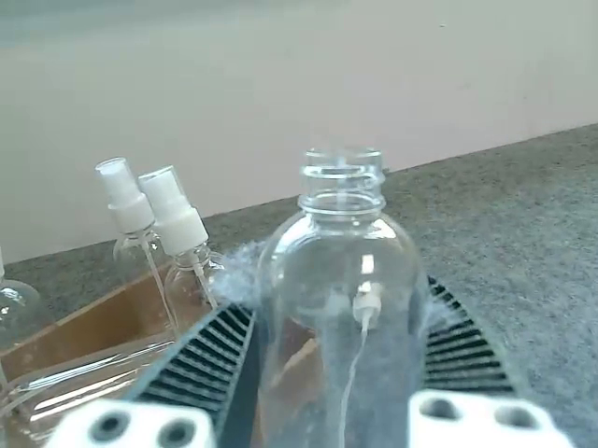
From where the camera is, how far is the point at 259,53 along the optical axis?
16.44 inches

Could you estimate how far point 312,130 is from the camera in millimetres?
463

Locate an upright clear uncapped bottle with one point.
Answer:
[342, 280]

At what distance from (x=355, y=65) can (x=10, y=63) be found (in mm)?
324

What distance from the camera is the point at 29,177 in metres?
0.414

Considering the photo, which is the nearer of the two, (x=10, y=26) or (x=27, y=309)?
(x=27, y=309)

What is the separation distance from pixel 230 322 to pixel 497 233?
1.054 ft

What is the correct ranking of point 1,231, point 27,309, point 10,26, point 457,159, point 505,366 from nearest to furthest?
point 505,366
point 27,309
point 10,26
point 1,231
point 457,159

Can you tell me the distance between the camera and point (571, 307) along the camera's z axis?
0.285 meters

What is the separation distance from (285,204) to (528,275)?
0.250 metres

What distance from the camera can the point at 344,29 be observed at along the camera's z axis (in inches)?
16.81

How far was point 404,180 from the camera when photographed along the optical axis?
0.483m

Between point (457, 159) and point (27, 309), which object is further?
point (457, 159)

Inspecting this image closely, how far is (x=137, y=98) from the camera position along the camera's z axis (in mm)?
408

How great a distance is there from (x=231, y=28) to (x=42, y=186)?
242mm

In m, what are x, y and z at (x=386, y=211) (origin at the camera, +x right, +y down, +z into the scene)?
(0.090, -0.012, 0.430)

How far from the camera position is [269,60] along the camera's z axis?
0.422 metres

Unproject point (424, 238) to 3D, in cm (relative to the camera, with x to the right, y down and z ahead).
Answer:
(11.3, 1.4, 37.9)
